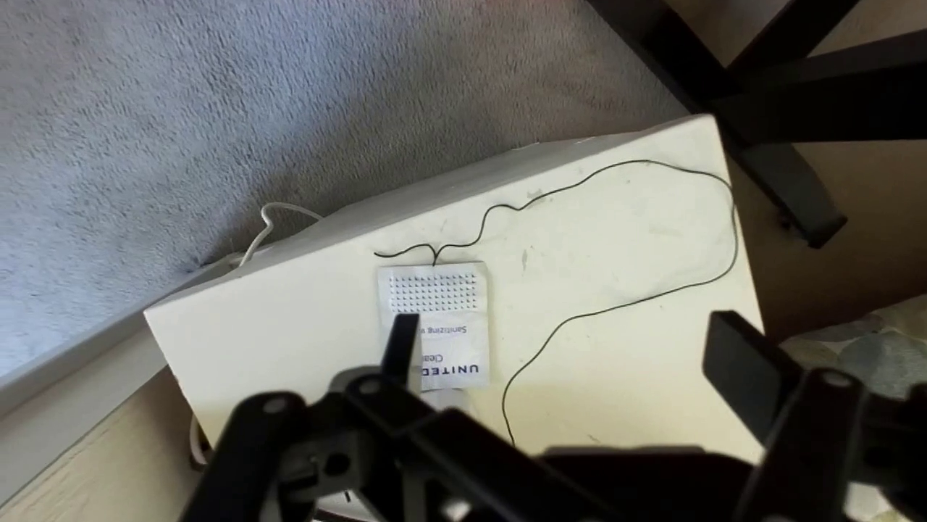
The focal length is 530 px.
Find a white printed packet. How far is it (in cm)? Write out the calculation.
Pixel: (439, 292)
Edges: (431, 266), (438, 389)
Size in pixels = √((438 - 431)² + (389 - 266)²) = 123 px
True size ≈ 7.8 cm
Distance = focal length · true size / size in pixels = 530 · 7.8 / 123 = 33.6 cm
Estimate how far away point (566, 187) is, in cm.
30.4
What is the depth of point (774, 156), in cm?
90.1
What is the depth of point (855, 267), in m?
1.052
